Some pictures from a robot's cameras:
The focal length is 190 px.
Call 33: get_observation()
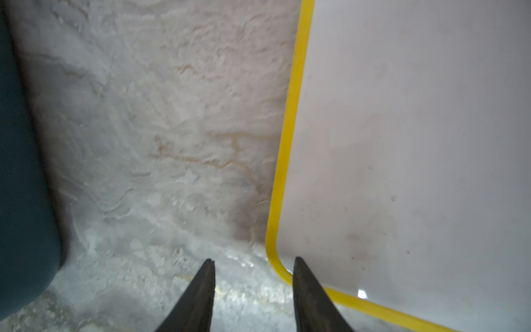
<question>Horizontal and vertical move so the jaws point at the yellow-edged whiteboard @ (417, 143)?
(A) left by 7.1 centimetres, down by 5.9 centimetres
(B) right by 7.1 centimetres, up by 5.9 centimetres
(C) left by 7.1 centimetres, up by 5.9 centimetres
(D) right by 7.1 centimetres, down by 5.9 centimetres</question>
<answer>B</answer>
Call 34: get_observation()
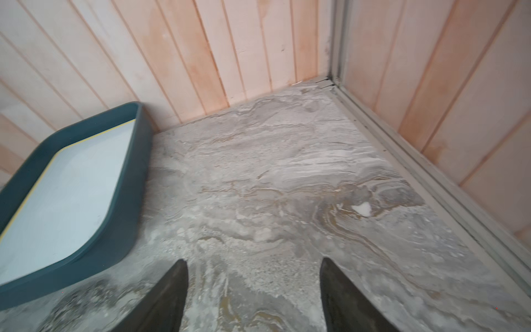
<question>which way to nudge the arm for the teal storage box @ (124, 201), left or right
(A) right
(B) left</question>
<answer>B</answer>
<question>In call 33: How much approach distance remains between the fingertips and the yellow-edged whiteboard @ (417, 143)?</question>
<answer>1.5 centimetres.</answer>
